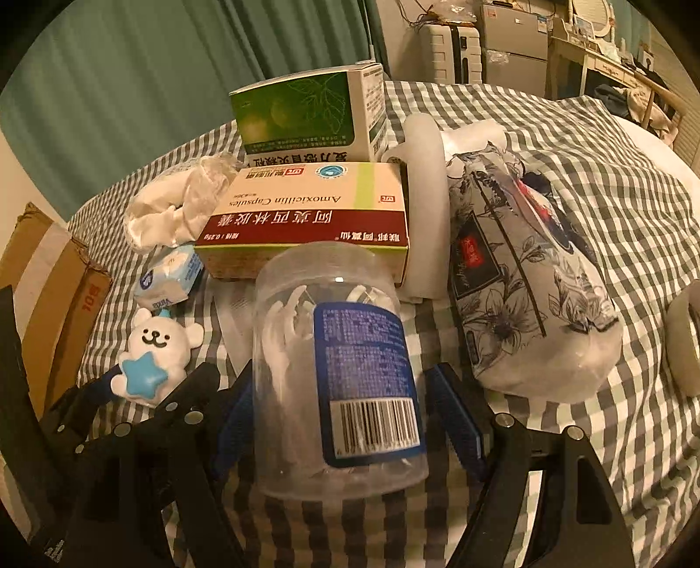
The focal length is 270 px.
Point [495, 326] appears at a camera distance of 9.8 centimetres.
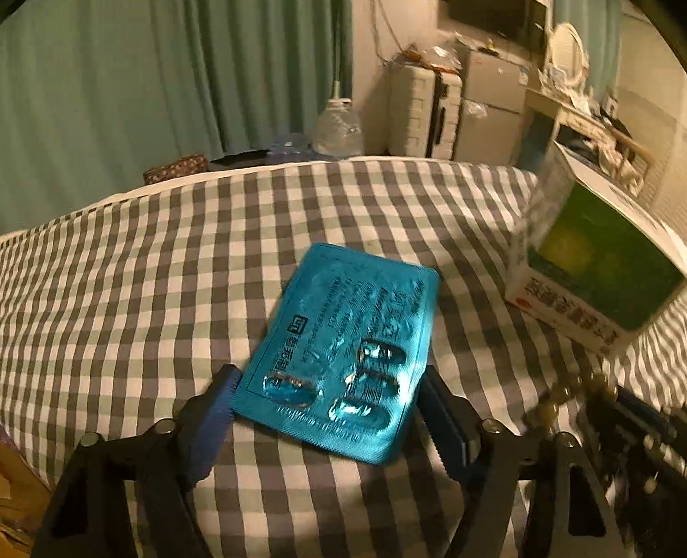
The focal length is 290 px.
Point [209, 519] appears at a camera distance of 6.7 centimetres.
